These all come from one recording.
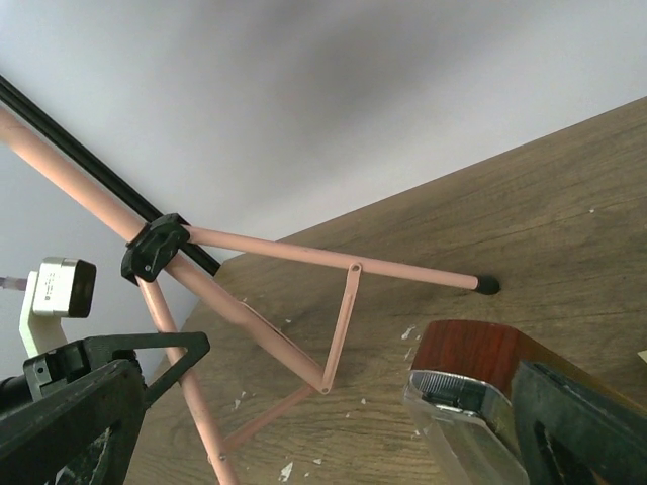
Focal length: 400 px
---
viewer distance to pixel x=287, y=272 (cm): 73.6
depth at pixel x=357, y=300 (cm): 54.2
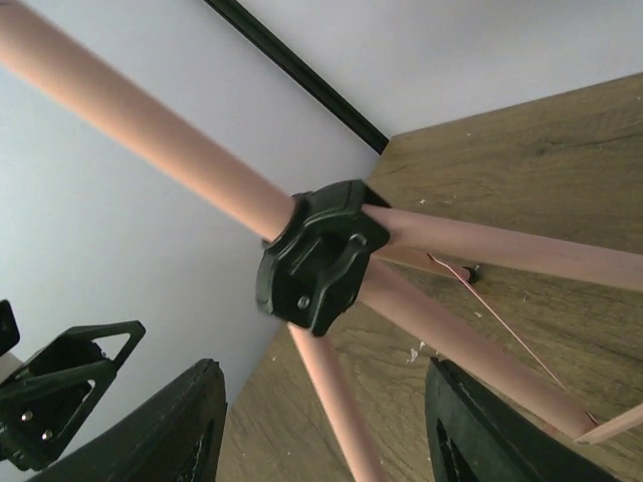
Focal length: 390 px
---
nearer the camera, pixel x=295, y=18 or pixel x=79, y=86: pixel x=79, y=86
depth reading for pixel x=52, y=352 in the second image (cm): 35.2
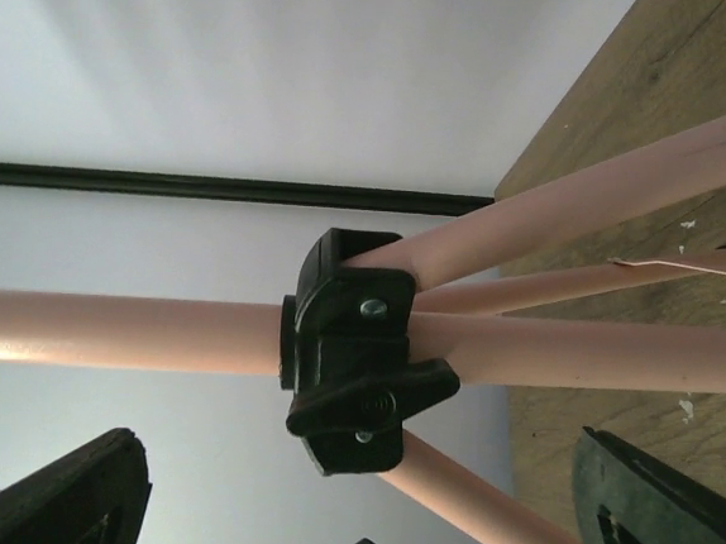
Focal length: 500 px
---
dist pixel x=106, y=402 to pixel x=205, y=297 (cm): 20.9
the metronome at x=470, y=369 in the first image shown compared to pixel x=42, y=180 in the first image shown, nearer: metronome at x=470, y=369 in the first image shown
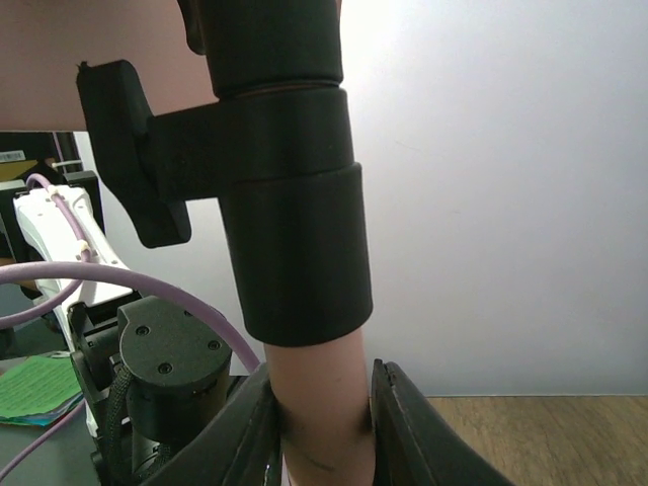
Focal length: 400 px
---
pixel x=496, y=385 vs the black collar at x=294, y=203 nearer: black collar at x=294, y=203
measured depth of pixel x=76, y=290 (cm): 29.7
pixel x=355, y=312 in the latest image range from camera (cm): 7.1
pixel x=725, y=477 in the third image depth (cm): 33.5
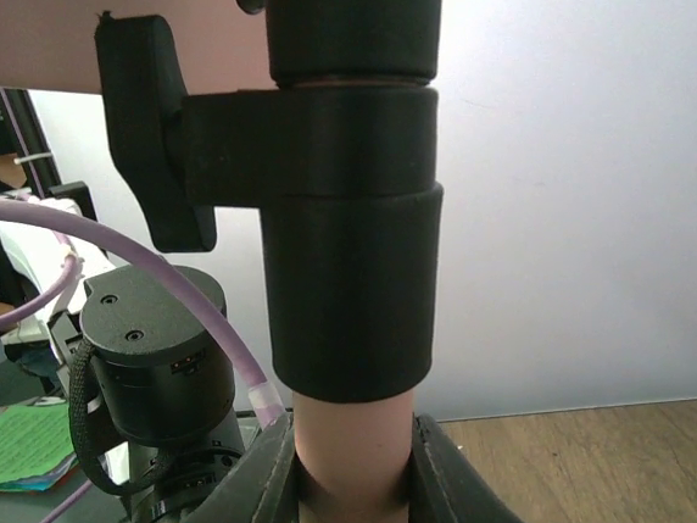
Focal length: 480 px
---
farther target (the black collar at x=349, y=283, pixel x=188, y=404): pixel x=188, y=404
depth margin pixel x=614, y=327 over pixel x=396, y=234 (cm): 59.4
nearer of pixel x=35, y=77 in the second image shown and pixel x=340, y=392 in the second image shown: pixel x=35, y=77 in the second image shown
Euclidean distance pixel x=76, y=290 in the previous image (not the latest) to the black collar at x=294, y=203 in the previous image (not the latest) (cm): 30.0
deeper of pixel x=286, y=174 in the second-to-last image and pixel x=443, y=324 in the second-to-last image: pixel x=443, y=324 in the second-to-last image
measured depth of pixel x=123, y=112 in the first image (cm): 75.6
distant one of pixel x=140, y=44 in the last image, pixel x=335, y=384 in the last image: pixel x=140, y=44 in the last image
